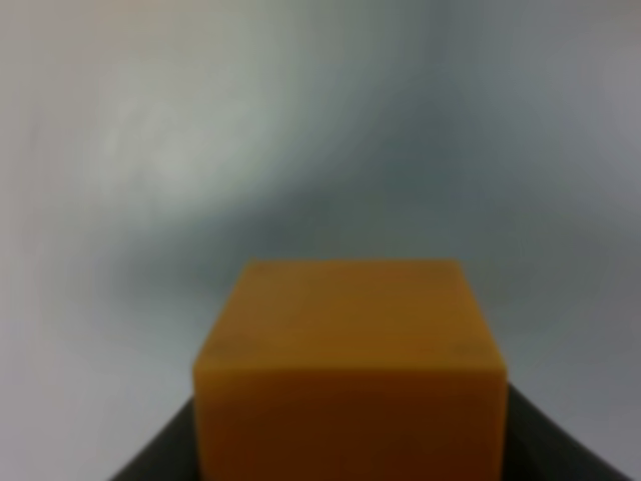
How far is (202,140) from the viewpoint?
0.156 metres

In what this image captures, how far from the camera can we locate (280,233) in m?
0.161

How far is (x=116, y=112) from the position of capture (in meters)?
0.155

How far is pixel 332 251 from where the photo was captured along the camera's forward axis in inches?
6.36

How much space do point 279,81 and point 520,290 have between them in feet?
0.275

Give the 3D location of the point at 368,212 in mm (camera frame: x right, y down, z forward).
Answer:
(13, -8, 159)

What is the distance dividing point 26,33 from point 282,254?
8.4 centimetres

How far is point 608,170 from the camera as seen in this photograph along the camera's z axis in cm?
15.6

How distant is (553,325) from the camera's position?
16.5cm

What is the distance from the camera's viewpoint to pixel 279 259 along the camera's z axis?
0.533 ft

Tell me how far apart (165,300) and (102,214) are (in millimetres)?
28

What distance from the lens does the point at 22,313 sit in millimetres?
168

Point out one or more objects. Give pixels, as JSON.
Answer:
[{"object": "orange cube", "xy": [351, 366]}]

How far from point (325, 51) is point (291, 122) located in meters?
0.019

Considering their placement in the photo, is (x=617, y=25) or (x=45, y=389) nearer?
(x=617, y=25)

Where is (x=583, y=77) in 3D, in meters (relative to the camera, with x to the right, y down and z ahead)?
(0.066, -0.041, 0.152)
